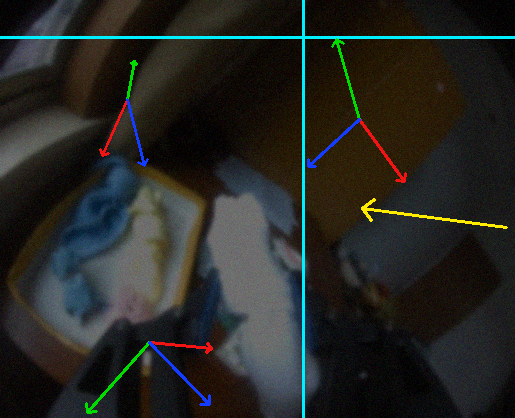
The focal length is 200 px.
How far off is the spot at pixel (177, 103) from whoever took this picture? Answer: 302 mm.
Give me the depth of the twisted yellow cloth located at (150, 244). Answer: 223 mm.
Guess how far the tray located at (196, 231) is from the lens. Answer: 287 mm.
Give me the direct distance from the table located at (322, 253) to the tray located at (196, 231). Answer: 519 mm.
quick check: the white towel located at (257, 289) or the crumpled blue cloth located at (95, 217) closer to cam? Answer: The white towel.
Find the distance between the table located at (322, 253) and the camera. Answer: 676 mm.
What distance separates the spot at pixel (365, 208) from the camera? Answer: 837 mm.
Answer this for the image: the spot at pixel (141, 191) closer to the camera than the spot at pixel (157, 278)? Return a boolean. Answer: False
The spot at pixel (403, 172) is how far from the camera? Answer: 701 mm.
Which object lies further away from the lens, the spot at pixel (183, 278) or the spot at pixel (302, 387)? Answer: The spot at pixel (183, 278).
